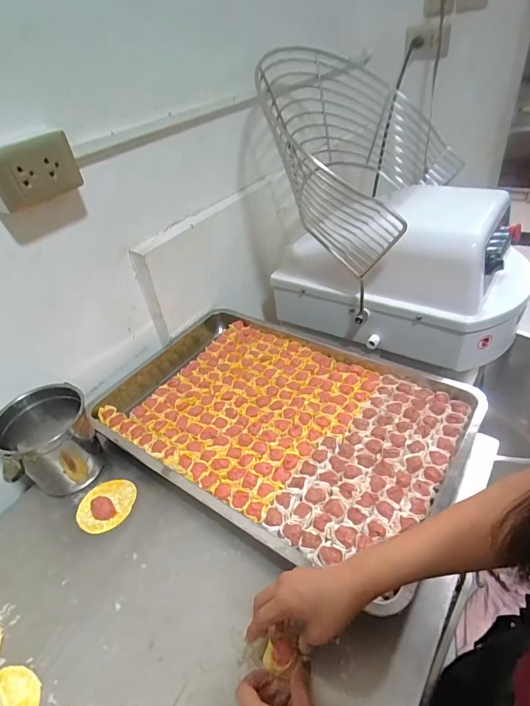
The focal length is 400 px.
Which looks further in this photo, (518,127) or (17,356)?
(518,127)

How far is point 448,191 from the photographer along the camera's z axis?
0.85m

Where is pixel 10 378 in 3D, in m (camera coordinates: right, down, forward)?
(-0.395, 0.039, 0.616)

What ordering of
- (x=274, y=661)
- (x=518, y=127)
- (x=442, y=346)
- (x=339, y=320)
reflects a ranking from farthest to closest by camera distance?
(x=518, y=127) → (x=339, y=320) → (x=442, y=346) → (x=274, y=661)

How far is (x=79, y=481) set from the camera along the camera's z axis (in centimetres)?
62.9

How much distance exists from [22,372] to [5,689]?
403 mm

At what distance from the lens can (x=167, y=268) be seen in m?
0.77

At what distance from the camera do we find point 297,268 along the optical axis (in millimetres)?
905

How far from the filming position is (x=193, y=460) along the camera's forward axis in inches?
23.95

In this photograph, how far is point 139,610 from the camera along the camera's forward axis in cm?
48.2

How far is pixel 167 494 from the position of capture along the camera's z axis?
61.5 cm

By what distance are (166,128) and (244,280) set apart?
37.4 cm

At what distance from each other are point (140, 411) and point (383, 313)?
497 mm

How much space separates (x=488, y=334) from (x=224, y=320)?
1.722 ft

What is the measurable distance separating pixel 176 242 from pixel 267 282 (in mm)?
306

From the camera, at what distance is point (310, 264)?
882mm

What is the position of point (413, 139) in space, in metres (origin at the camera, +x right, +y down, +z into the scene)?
(0.338, -0.485, 0.904)

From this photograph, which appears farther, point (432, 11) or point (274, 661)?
point (432, 11)

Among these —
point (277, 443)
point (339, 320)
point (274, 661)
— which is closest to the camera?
point (274, 661)

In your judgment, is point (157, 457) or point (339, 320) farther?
point (339, 320)

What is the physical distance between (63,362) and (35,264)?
171 millimetres

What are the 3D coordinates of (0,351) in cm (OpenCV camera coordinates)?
(-39.9, -0.2, 60.0)

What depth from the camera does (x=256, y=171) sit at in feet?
3.03
